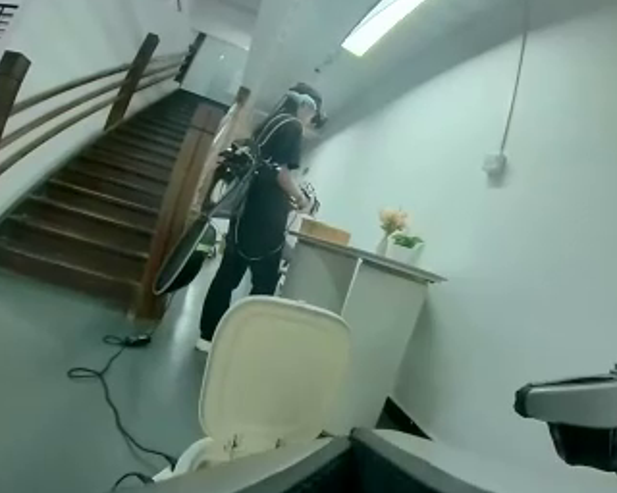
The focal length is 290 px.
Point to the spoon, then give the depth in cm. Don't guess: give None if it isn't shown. None
